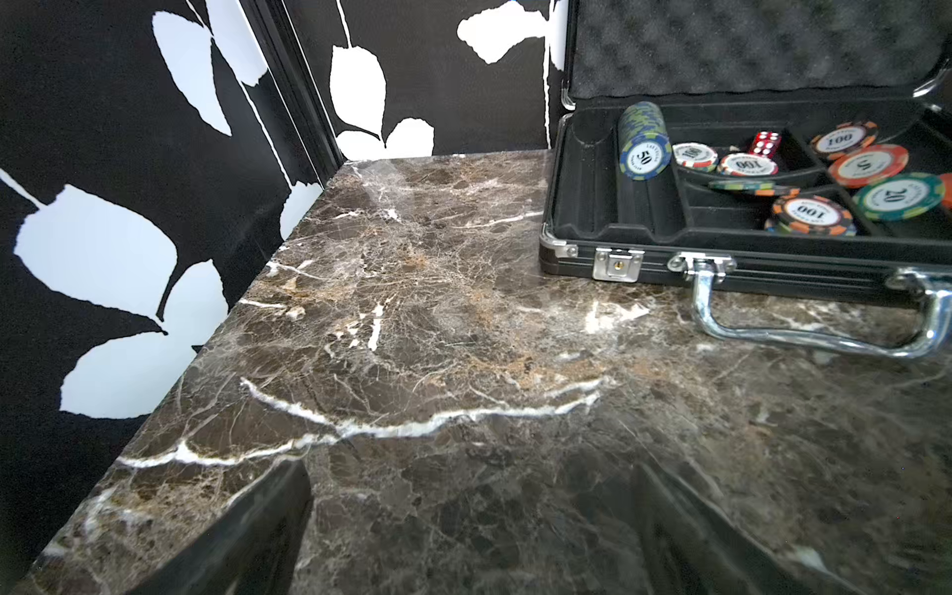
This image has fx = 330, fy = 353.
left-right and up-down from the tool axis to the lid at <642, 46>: Right by 16 cm / up by 14 cm.
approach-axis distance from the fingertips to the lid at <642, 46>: 31 cm.
